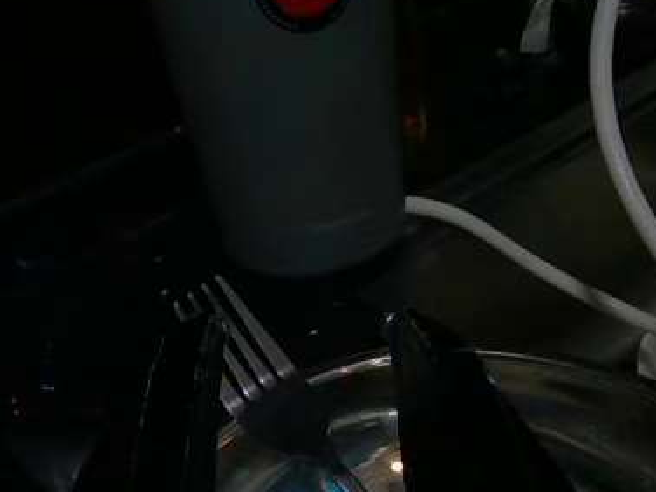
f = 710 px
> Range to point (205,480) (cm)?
about 7.7 centimeters
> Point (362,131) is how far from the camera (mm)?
about 342 millimeters
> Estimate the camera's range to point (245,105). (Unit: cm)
about 33.3 centimeters
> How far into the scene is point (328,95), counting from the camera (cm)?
about 32.6 centimeters
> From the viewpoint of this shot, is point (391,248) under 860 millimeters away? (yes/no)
yes
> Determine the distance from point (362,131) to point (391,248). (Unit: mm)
about 83 millimeters
